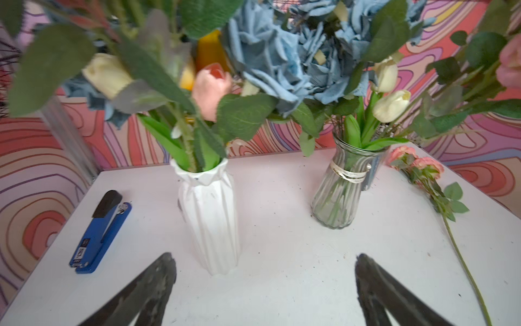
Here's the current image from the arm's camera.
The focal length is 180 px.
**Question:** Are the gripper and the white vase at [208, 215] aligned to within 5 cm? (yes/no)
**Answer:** no

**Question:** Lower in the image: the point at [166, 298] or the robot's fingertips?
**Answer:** the point at [166, 298]

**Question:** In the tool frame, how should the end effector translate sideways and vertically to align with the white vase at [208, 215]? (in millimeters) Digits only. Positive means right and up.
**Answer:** [-70, -80]

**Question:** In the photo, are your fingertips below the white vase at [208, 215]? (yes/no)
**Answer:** yes

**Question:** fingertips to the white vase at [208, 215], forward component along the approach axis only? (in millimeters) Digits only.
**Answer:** 121

